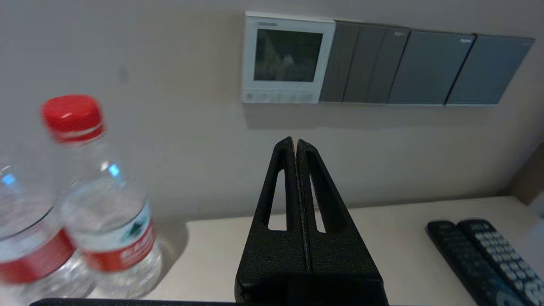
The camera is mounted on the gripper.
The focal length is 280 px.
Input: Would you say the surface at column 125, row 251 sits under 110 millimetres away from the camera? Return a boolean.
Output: false
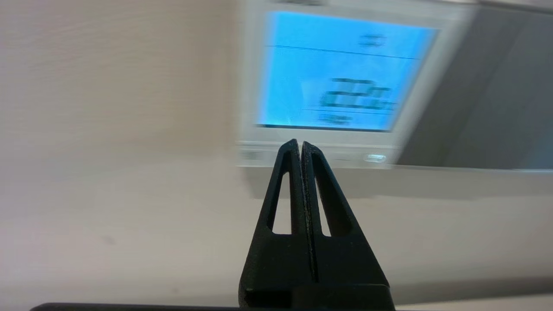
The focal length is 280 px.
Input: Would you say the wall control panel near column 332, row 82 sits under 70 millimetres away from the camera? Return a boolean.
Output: false
